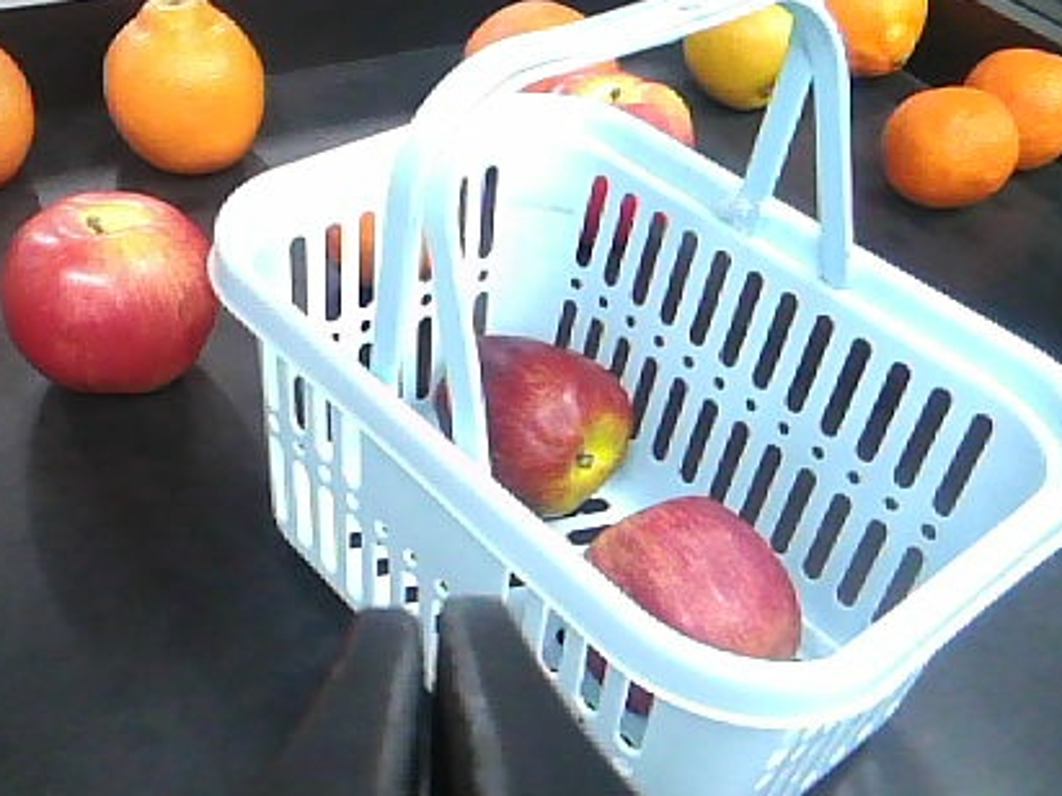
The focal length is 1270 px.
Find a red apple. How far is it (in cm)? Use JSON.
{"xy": [107, 293], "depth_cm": 54.0}
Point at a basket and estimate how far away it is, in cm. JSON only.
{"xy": [779, 370], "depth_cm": 49.1}
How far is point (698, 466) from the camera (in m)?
0.558
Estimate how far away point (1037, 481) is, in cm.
40.9
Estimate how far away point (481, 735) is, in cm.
9.0
